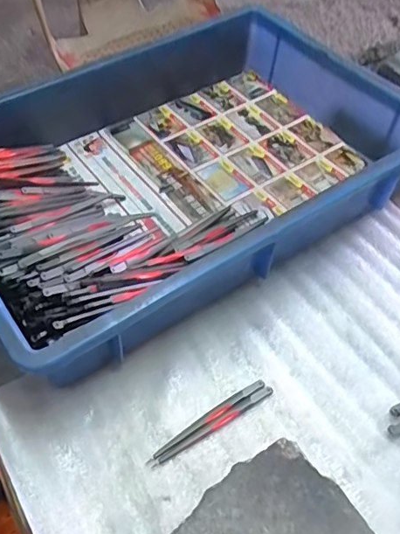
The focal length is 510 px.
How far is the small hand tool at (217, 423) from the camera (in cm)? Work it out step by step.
Opposite edges: (146, 464), (267, 386)
Physical size across the view ≈ 11.0 cm
Size in the image = √((267 - 146)² + (464 - 386)²) = 144 px
Distance = focal length × physical size / size in the image = 510 × 11.0 / 144 = 39.0 cm
